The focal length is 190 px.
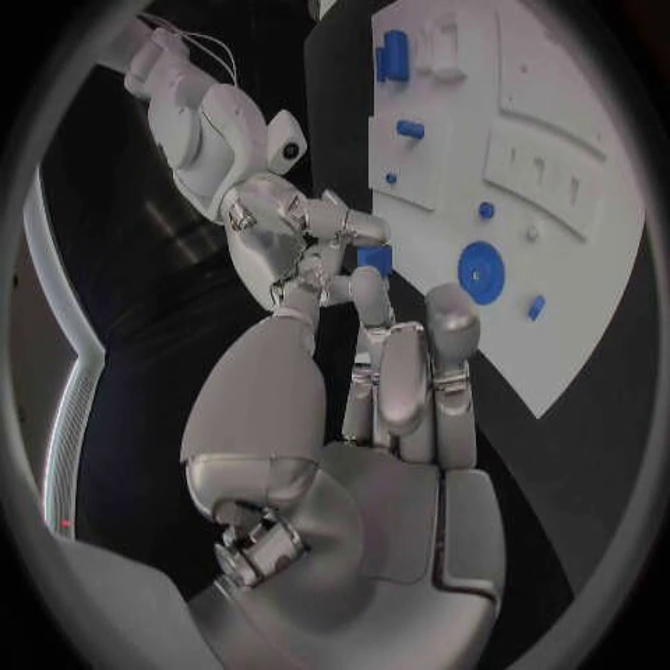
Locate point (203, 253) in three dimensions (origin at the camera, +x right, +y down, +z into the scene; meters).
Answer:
(-0.742, -0.363, 0.861)

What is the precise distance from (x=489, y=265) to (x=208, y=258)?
1182 mm

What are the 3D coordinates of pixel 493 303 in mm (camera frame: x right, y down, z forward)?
(185, -30, 179)

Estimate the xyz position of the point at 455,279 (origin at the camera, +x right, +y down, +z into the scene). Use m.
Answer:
(0.159, -0.060, 0.222)

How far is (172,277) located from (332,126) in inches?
41.69

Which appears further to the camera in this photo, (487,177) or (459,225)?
(459,225)

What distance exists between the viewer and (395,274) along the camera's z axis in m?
0.341

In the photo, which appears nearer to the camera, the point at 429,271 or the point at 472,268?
the point at 472,268

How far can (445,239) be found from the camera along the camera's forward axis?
21.7cm

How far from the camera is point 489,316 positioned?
0.188m

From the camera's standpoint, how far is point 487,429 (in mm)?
228

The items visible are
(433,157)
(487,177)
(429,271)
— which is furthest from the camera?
(429,271)

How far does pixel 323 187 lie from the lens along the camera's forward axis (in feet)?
1.649

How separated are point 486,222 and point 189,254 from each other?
1213 millimetres

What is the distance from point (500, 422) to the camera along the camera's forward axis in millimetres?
205

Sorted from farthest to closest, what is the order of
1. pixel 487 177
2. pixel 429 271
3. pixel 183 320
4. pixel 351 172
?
1. pixel 183 320
2. pixel 351 172
3. pixel 429 271
4. pixel 487 177

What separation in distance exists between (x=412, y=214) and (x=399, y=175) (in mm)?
51

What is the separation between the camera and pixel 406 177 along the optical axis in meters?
0.223

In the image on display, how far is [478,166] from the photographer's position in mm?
139

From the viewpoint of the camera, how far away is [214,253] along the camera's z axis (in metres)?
0.893

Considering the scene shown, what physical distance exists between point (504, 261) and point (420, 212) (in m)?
0.131

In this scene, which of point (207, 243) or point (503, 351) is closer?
point (503, 351)

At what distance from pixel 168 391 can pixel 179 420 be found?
148mm
